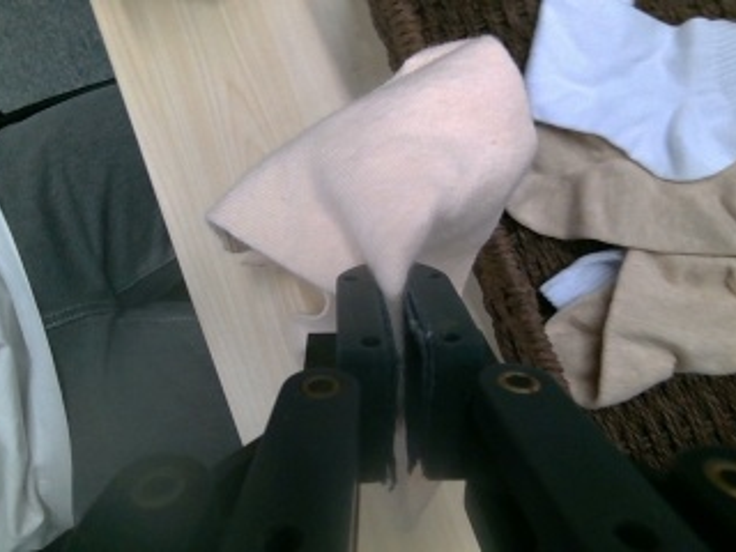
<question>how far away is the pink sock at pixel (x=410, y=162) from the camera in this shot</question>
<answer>~13.0 cm</answer>
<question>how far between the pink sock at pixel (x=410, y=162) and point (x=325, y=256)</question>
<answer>~3.3 cm</answer>
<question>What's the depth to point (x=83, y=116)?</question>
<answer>~41.4 cm</answer>
